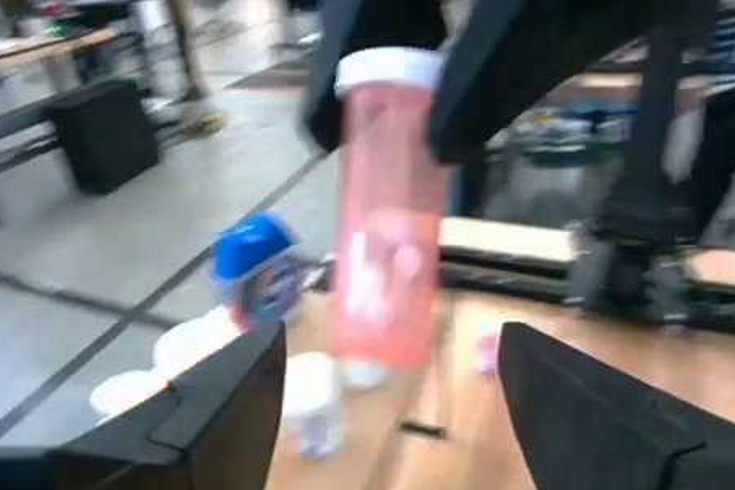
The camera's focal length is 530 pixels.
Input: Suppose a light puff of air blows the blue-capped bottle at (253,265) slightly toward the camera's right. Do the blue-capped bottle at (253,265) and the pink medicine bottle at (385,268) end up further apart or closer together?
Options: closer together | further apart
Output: closer together
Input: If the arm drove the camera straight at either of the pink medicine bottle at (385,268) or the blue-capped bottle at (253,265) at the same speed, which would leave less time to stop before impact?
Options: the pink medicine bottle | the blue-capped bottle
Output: the pink medicine bottle
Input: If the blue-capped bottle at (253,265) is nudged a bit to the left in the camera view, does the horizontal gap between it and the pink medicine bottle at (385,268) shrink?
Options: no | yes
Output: no
